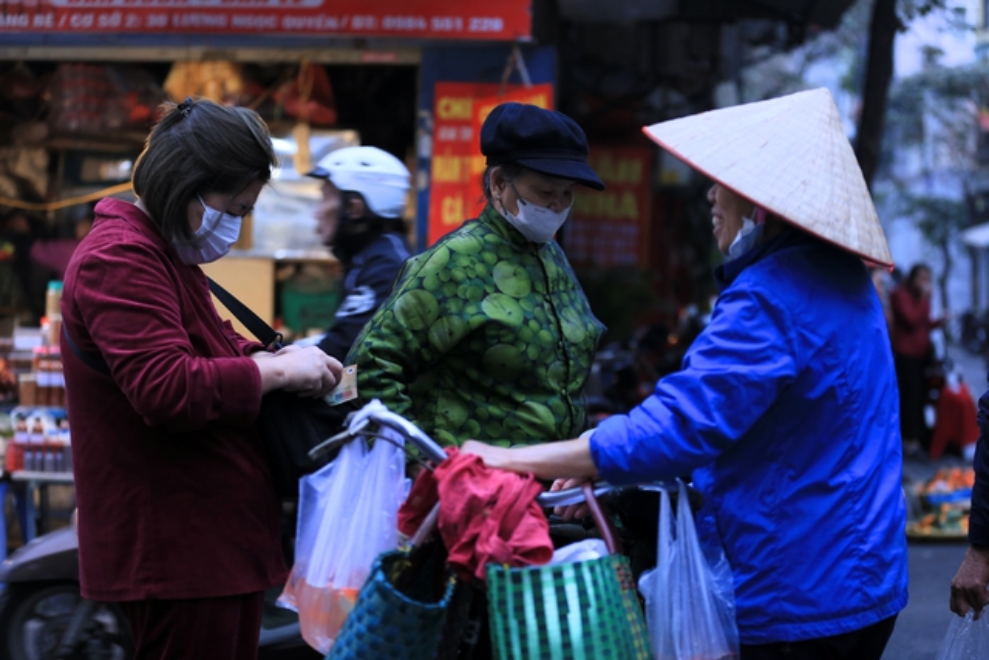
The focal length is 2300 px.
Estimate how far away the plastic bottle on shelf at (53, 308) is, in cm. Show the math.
Opposite edges: (54, 279), (52, 346)
True size ≈ 36.1 cm
Size in the image = √((54 - 52)² + (346 - 279)²) = 67 px
Depth = focal length × true size / size in the image = 2300 × 36.1 / 67 = 1239.3 cm
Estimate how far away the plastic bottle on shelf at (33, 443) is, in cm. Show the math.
Opposite edges: (36, 417), (33, 470)
True size ≈ 26.2 cm
Size in the image = √((36 - 33)² + (470 - 417)²) = 53 px
Depth = focal length × true size / size in the image = 2300 × 26.2 / 53 = 1137.0 cm
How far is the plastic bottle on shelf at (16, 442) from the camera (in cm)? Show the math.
Opposite edges: (18, 418), (14, 472)
True size ≈ 26.2 cm
Size in the image = √((18 - 14)² + (472 - 418)²) = 54 px
Depth = focal length × true size / size in the image = 2300 × 26.2 / 54 = 1115.9 cm
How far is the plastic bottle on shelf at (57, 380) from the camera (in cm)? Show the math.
Opposite edges: (54, 347), (58, 406)
True size ≈ 30.4 cm
Size in the image = √((58 - 54)² + (406 - 347)²) = 59 px
Depth = focal length × true size / size in the image = 2300 × 30.4 / 59 = 1185.1 cm
